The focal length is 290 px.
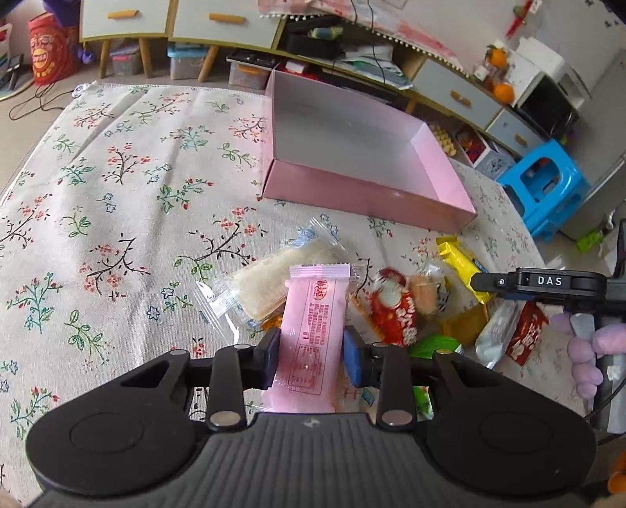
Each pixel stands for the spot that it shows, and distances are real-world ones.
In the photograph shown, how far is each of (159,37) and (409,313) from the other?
3.791 ft

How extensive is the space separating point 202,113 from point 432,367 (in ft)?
1.12

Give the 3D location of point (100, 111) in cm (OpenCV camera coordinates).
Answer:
(-25.3, -18.6, 24.5)

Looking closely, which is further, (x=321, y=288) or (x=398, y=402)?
(x=321, y=288)

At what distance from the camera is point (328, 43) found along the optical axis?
0.79 m

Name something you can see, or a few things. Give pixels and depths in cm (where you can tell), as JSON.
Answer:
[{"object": "green packet", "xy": [430, 348]}, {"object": "red packet", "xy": [395, 313], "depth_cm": 20.5}, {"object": "long pink snack packet", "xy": [315, 313], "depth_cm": 14.9}, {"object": "blue stool", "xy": [544, 188]}, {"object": "flowered tablecloth", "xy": [117, 195], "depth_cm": 20.8}, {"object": "yellow packet", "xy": [462, 266], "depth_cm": 26.7}]

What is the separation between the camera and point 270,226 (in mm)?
244

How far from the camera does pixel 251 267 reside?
20.4cm

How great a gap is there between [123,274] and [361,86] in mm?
1098

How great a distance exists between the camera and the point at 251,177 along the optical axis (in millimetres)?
267

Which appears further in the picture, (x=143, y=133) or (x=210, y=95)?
(x=210, y=95)

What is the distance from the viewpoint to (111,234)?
190mm

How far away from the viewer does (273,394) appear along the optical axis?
0.427 ft

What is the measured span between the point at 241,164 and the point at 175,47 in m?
0.97

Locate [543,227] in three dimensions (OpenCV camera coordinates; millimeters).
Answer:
(1164, -189, 1098)

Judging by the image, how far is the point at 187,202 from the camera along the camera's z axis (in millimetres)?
229

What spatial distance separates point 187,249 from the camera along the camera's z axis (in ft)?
0.69

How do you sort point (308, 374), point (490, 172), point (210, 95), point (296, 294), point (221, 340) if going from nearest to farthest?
point (308, 374) → point (296, 294) → point (221, 340) → point (210, 95) → point (490, 172)
